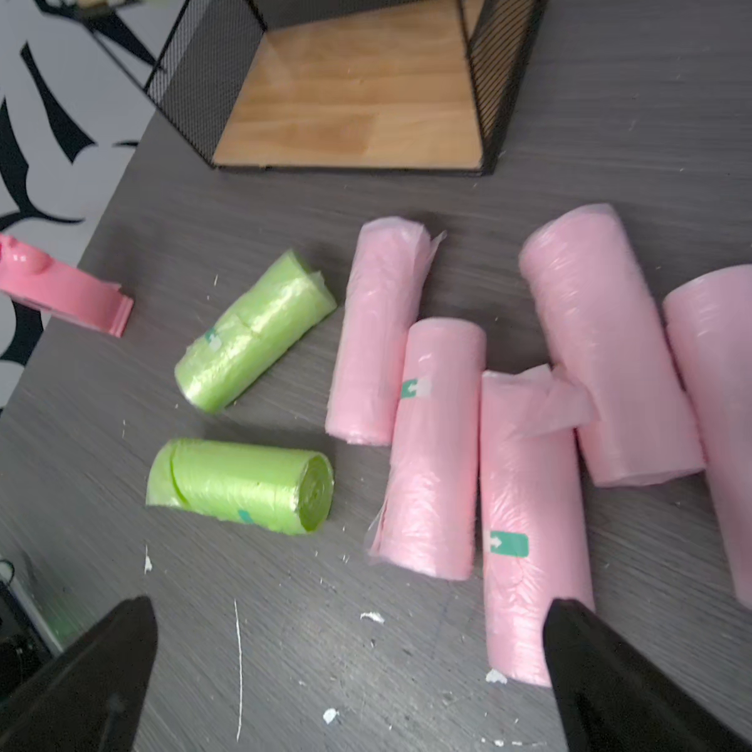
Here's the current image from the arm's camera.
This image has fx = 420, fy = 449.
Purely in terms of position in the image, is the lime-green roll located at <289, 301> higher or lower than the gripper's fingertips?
Higher.
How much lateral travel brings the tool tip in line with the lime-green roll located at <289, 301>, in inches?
Left: 2.1 inches.
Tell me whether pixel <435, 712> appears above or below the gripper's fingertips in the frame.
Below.
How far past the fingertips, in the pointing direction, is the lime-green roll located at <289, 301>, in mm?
Around 239 millimeters.
